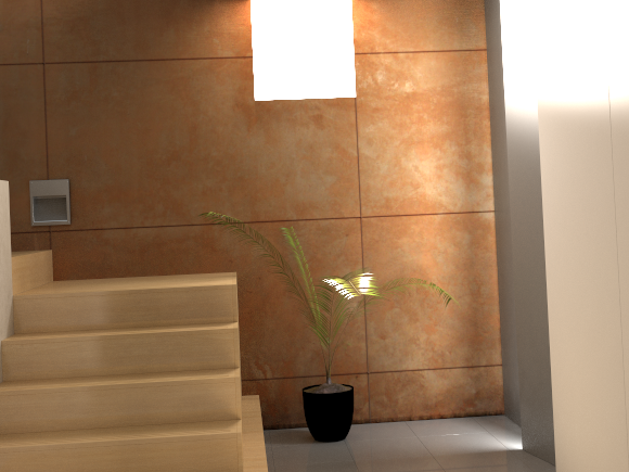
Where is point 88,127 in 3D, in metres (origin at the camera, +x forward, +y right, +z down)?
(5.55, -1.31, -0.63)

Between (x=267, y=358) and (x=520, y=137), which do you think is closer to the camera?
(x=520, y=137)

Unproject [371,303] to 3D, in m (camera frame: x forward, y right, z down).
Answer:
(5.36, 0.32, 0.37)

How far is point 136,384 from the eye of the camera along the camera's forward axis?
412 cm

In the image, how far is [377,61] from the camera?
568cm

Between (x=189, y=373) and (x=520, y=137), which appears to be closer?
(x=189, y=373)

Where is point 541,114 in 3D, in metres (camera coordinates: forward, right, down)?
(4.08, 0.97, -0.52)

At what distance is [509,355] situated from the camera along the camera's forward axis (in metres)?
5.60

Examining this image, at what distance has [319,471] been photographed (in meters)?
4.73

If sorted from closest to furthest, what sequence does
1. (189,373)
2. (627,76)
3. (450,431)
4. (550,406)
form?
(627,76) → (189,373) → (550,406) → (450,431)

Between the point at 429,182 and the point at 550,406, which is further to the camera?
the point at 429,182

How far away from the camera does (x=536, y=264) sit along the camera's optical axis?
4.69 metres

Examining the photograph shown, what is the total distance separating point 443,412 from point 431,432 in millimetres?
345

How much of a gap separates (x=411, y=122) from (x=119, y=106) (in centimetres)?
172

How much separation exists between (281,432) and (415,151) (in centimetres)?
182

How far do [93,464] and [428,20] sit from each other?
3258 millimetres

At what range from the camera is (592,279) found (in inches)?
142

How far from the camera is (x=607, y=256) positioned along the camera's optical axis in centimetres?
344

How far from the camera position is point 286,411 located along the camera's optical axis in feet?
18.6

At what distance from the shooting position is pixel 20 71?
5.51m

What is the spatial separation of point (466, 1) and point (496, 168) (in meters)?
1.02

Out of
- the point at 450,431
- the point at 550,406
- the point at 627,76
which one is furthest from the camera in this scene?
the point at 450,431

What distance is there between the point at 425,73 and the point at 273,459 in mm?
2394
